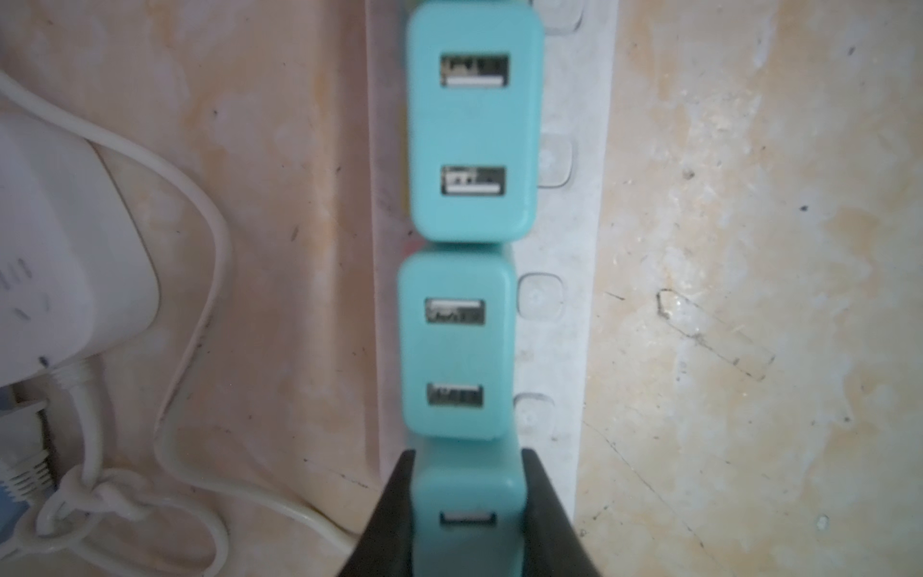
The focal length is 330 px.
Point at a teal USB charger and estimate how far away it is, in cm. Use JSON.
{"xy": [476, 44], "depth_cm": 5.8}
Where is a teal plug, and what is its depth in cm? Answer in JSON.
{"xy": [469, 475], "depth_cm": 7.0}
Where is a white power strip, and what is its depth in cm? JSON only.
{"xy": [555, 255], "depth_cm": 10.9}
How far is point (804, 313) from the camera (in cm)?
13.4
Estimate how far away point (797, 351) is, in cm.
13.7
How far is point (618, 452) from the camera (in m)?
0.151
